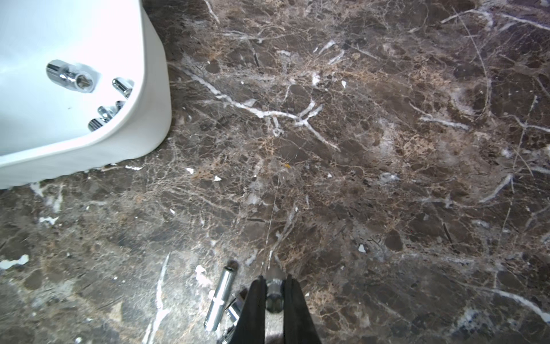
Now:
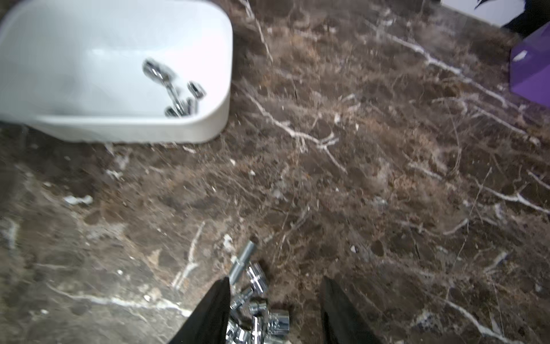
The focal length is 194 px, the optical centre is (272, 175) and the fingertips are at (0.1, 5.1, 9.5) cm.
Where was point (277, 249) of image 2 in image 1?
[264, 271]
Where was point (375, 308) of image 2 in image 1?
[401, 319]
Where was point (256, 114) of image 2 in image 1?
[209, 100]
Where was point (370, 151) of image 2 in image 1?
[366, 113]
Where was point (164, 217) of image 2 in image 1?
[119, 260]
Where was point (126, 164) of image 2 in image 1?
[61, 205]
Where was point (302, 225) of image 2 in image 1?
[291, 232]
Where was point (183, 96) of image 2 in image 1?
[110, 101]
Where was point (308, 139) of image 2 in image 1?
[282, 117]
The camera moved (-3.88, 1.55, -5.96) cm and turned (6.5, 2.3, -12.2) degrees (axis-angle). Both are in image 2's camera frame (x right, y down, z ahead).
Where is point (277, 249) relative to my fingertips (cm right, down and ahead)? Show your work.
Same point in image 1: (264, 271)
Lens distortion: small
With the camera's turn undone = (264, 271) rotated by (-6.5, -2.3, 12.2) degrees = (231, 295)
Disparity in x = 231 - 277 = -46 px
Pixels from centre = 231 - 272 = -41 px
Depth = (focal length · move right - pixels from centre · move ahead) / disparity = (194 · (-3.88) - (-41) · (-5.96)) / (-46) = (-752.72 - 244.36) / (-46) = -997.08 / (-46) = 21.7 cm
Right of the camera ≈ 0.5 cm
Down from the camera ≈ 7.7 cm
Offset = (right, down, depth) - fingertips = (0.5, 7.7, 21.7) - (0.1, 5.1, 9.5) = (0.4, 2.6, 12.2) cm
Is that point where the fingertips would close? no
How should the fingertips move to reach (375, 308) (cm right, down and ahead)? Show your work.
Same point in image 1: (401, 319)
Lens distortion: small
With the camera's turn undone = (401, 319) rotated by (-6.5, -2.3, 12.2) degrees = (365, 379)
Disparity in y = 379 - 308 = 71 px
Pixels from centre = 379 - 175 = 204 px
Depth = (focal length · move down - pixels from centre · move ahead) / disparity = (194 · 1.55 - 204 · (-5.96)) / 71 = (300.7 - (-1215.84)) / 71 = 1516.54 / 71 = 21.4 cm
Right of the camera ≈ 11.4 cm
Down from the camera ≈ 13.7 cm
Offset = (right, down, depth) - fingertips = (11.4, 13.7, 21.4) - (0.1, 5.1, 9.5) = (11.3, 8.6, 11.9) cm
Is that point where the fingertips would close? no
